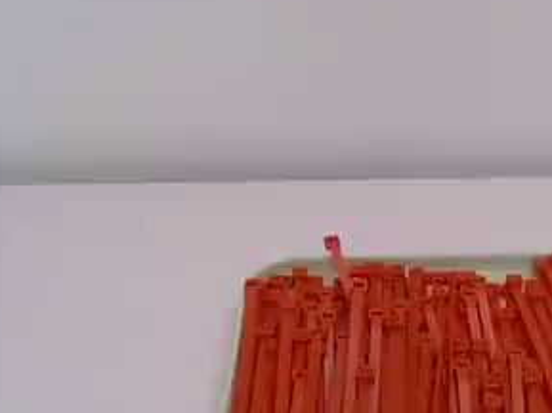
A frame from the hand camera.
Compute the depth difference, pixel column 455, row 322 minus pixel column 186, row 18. -149 mm
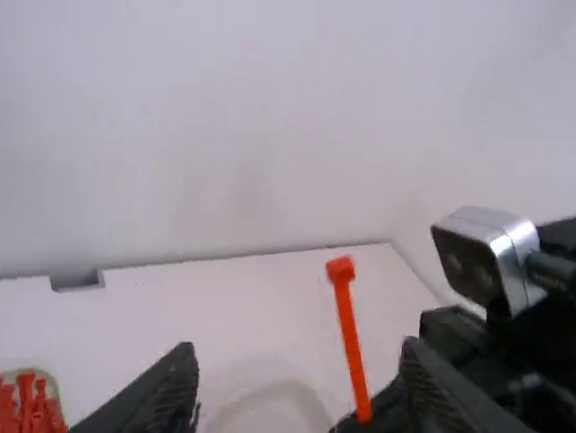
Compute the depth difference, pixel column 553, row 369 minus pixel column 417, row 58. -428 mm
